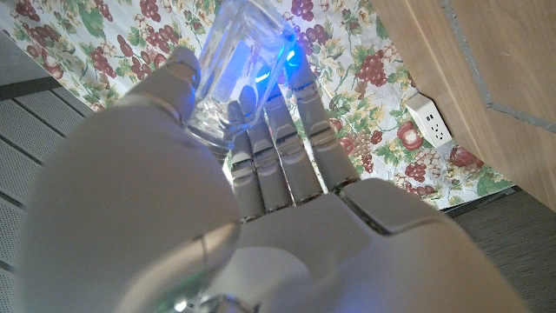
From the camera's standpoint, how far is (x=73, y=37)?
1.998 feet

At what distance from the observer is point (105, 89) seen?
669 mm

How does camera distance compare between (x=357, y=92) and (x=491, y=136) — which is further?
(x=357, y=92)

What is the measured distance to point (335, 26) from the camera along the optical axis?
19.88 inches

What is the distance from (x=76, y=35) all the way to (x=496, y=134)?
1.093 m

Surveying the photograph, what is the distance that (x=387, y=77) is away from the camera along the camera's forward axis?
55.2 cm

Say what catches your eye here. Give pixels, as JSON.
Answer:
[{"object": "shaker", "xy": [234, 60]}]

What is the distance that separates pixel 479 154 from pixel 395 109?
0.710 feet

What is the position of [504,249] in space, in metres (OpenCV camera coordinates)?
(1.534, 0.538, 1.296)

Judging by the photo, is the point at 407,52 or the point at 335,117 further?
the point at 335,117

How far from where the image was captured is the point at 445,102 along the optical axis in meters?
0.458

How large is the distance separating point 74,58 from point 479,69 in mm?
1038

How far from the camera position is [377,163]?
670 millimetres

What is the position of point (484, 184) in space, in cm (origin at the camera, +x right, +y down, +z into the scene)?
(67.2, 7.0, 62.1)

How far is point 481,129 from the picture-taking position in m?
0.389

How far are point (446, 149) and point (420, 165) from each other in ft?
0.266

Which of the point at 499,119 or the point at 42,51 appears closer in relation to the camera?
the point at 499,119

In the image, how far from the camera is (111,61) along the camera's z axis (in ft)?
2.040
